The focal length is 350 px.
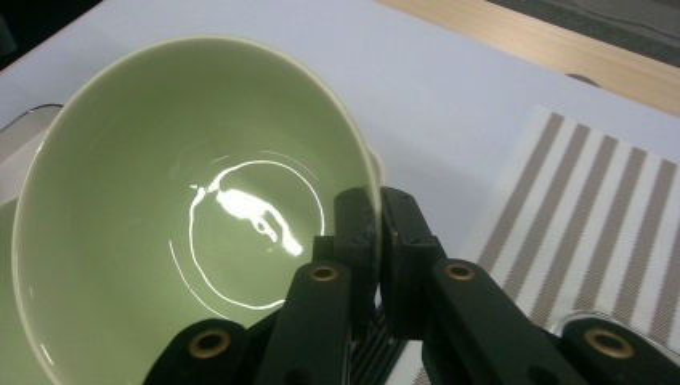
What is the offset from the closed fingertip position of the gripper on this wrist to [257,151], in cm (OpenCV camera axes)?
(-4.8, -2.6, 5.4)

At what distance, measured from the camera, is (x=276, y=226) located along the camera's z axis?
6.65 inches

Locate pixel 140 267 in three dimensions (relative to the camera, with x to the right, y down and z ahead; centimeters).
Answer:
(-8.9, 3.3, 15.4)

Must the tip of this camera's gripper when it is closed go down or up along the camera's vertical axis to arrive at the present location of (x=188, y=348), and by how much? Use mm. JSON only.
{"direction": "down", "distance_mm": 18}

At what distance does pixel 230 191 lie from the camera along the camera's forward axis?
0.560 feet

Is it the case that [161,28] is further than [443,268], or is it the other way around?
[161,28]

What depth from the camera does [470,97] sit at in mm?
321

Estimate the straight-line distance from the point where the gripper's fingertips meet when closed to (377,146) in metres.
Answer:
0.197

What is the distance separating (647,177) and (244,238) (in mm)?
312

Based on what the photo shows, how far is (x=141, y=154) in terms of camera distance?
14.7 centimetres

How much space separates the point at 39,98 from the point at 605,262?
52.7cm

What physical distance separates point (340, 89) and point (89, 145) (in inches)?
9.59

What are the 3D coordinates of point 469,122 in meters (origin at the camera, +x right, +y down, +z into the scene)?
(0.114, -0.063, 0.308)

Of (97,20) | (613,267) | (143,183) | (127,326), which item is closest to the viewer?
(127,326)

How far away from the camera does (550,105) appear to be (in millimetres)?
311

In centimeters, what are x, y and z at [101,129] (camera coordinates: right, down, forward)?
(-8.5, -2.3, 12.3)

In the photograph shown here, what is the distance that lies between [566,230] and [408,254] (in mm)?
242

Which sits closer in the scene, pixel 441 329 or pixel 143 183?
pixel 441 329

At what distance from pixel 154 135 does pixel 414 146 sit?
0.211 meters

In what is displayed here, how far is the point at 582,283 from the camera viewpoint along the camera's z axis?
24.3 centimetres

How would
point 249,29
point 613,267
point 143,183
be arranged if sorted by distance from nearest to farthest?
point 143,183
point 613,267
point 249,29

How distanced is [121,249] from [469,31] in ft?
1.267

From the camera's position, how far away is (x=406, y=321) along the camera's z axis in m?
0.078

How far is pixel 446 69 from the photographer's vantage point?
1.106ft

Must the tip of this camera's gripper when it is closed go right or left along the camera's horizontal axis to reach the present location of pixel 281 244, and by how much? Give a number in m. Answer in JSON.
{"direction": "left", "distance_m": 0.037}

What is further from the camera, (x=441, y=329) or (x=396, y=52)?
(x=396, y=52)

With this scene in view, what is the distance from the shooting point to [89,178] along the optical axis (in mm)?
131
